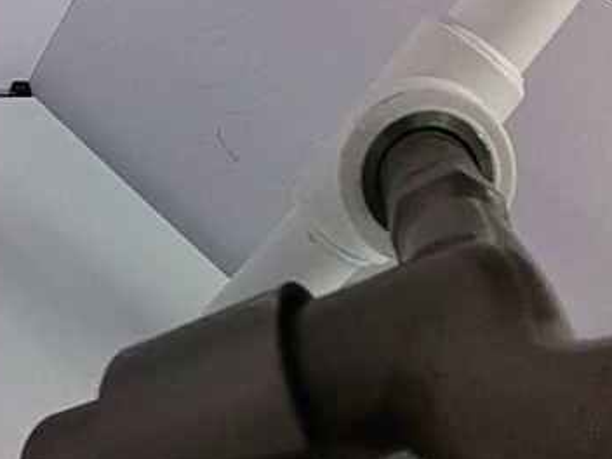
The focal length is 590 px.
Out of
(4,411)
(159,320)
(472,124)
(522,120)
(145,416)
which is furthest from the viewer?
(522,120)

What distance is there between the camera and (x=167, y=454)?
0.07m

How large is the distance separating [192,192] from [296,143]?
145 millimetres

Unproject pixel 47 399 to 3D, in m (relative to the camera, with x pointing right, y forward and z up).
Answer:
(-0.177, 0.375, -0.121)

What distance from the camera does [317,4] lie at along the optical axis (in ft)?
2.06

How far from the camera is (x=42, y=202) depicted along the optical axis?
1.819 feet

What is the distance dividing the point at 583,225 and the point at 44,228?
0.55m

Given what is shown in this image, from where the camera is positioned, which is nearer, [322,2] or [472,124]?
[472,124]

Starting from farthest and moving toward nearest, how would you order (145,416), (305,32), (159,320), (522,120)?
(305,32)
(522,120)
(159,320)
(145,416)

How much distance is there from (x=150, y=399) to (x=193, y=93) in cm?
64.9

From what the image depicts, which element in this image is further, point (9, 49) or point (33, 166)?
point (9, 49)

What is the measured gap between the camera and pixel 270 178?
26.78 inches

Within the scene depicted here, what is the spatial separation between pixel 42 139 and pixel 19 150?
5.1 cm

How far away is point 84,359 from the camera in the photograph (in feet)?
1.41

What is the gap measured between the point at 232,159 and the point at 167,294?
0.19 metres

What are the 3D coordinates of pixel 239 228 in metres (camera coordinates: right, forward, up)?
(-0.080, 0.700, 0.001)

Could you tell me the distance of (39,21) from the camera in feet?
2.24

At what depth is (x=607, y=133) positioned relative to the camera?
56.8cm

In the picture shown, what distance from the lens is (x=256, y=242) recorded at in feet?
2.29

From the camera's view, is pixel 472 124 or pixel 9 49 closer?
pixel 472 124

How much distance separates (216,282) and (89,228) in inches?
6.26

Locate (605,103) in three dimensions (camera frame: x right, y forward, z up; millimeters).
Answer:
(319, 562, 127)

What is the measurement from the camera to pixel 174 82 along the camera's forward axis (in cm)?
69.0
